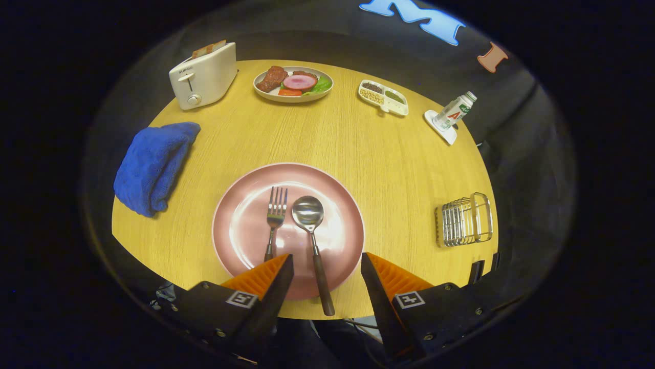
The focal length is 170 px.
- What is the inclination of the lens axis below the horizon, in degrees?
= 65
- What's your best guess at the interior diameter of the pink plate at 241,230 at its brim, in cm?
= 19
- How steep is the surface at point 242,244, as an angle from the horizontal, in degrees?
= 7
